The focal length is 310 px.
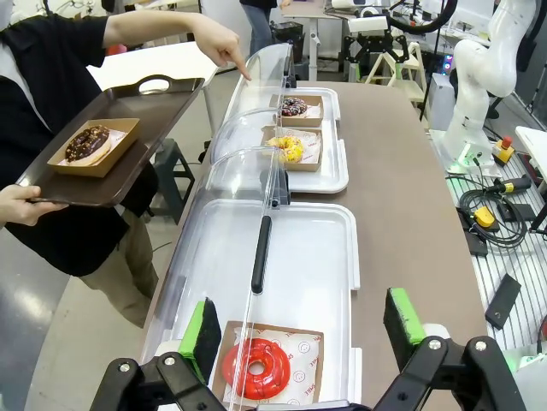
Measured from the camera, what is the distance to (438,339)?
0.299ft

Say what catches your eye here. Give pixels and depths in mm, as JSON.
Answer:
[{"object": "red donut", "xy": [257, 368], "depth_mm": 400}]

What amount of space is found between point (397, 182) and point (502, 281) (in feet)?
1.26

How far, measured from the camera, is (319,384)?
15.24 inches

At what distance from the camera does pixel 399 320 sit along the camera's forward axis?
11.1 cm

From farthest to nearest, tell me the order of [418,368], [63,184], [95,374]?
[95,374]
[63,184]
[418,368]

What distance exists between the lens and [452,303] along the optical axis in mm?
464

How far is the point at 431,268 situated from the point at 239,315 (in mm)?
353

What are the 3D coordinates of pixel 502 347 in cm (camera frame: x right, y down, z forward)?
(51.9, 30.9, 51.0)

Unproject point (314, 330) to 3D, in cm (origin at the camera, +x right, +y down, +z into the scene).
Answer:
(6.4, 18.6, 45.4)

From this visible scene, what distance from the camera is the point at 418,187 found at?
0.65 meters

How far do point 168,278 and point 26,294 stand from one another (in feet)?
5.53

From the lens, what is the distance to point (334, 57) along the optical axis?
296.6 centimetres

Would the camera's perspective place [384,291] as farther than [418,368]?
Yes

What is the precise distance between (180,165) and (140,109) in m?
1.41

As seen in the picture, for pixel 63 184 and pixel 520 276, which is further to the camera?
pixel 520 276

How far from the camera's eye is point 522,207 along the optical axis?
0.76 meters

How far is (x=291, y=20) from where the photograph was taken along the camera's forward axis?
2634 mm
